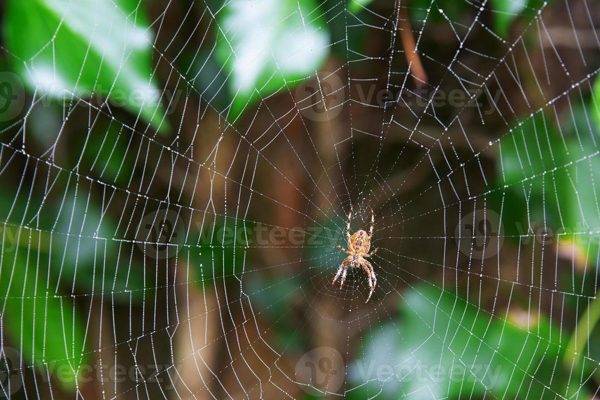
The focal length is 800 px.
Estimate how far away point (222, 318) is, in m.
0.283
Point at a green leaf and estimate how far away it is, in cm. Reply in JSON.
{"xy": [449, 353], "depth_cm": 25.1}
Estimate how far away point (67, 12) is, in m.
0.188
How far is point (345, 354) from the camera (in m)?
0.308
